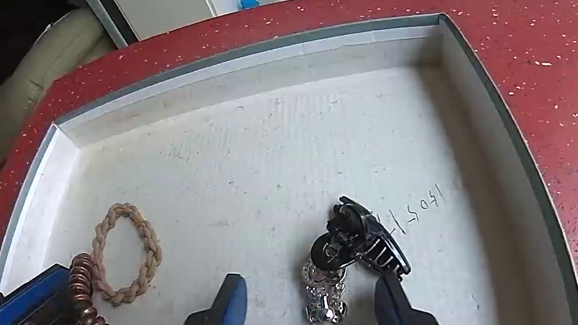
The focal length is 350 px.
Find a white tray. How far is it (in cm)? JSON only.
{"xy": [235, 151], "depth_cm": 19.0}
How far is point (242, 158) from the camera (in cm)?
18.5
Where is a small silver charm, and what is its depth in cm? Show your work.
Pixel: (323, 285)
Edge pixels: (306, 292), (343, 290)
Size in pixels = sqrt((343 - 306)^2 + (292 - 290)^2) = 37 px
Real size ≈ 1.5 cm
Distance from the camera = focal length * real size / size in pixels = 350 * 1.5 / 37 = 14.2 cm
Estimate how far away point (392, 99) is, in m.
0.18
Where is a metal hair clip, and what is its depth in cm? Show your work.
Pixel: (357, 238)
Edge pixels: (304, 285), (384, 227)
Size in pixels = sqrt((384 - 304)^2 + (285 - 227)^2) = 99 px
Real size ≈ 3.9 cm
Distance from the camera = focal length * real size / size in pixels = 350 * 3.9 / 99 = 13.8 cm
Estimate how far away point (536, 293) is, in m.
0.11
